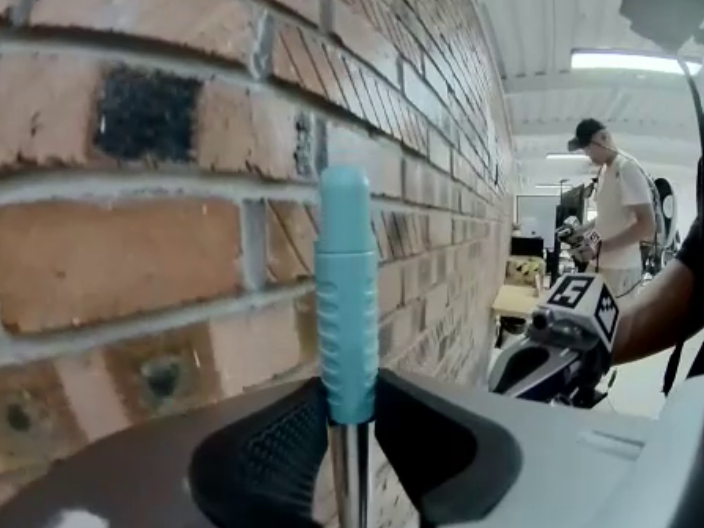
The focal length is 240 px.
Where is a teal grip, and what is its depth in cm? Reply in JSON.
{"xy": [344, 249], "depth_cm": 8.6}
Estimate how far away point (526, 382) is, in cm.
18.8
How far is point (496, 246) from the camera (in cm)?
116.8
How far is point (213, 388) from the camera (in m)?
0.105
